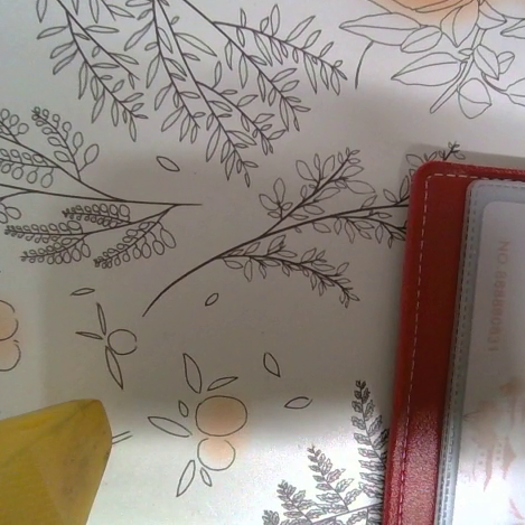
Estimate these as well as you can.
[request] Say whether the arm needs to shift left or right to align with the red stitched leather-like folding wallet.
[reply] Right
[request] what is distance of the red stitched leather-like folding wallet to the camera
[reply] About 10.4 cm
